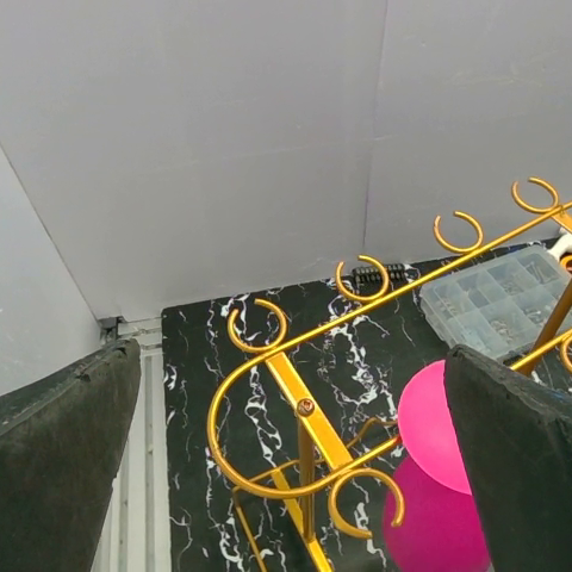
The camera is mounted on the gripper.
How far is the gold rack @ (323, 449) beyond where the jaws currently end, along the gripper axis?
Approx. 0.02 m
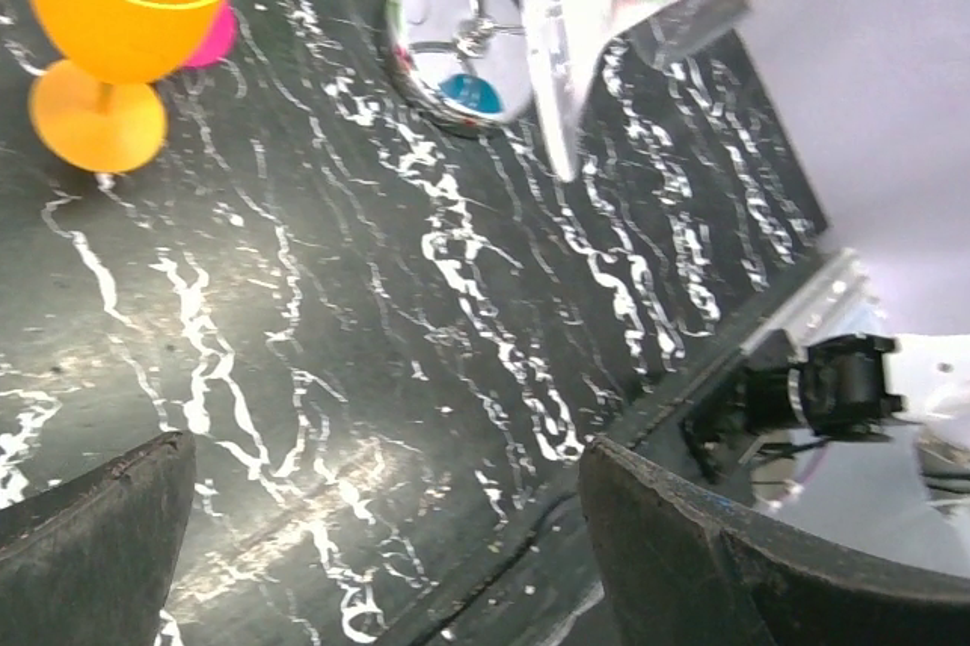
How far is the orange goblet beyond where the jaws currently end, along the gripper axis?
Approx. 0.20 m
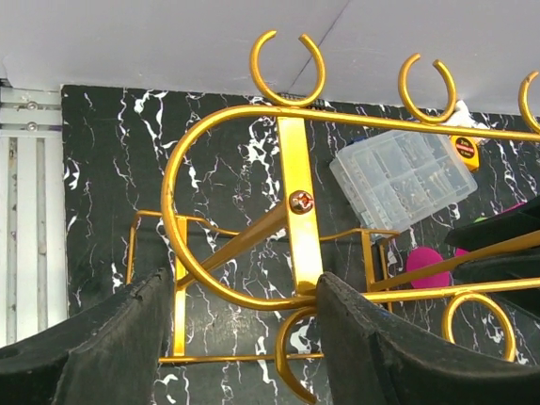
How far is the gold rack @ (293, 216) beyond where the jaws currently end, along the gripper axis?
Approx. 0.02 m
